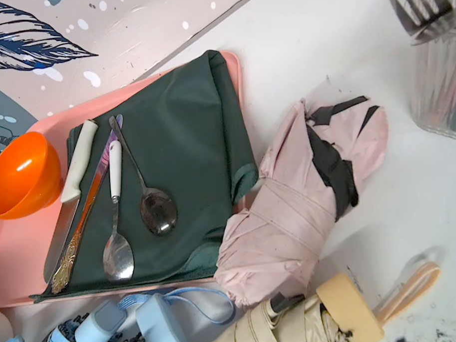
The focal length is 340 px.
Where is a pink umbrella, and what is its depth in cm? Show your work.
Location: (328, 146)
Opposite edges: (237, 303), (358, 98)
Span in pixels = sqrt((358 - 237)^2 + (303 - 98)^2) = 238 px
True span: about 17.6 cm
Distance = focal length * true span / span in pixels = 340 * 17.6 / 238 = 25.1 cm
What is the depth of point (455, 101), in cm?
24.4
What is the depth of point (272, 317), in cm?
22.3
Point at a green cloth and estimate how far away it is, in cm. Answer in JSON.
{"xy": [185, 131], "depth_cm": 38.8}
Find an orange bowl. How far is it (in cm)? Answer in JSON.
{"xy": [22, 177], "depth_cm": 45.6}
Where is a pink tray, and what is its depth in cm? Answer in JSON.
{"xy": [9, 281], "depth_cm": 42.8}
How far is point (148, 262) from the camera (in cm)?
34.5
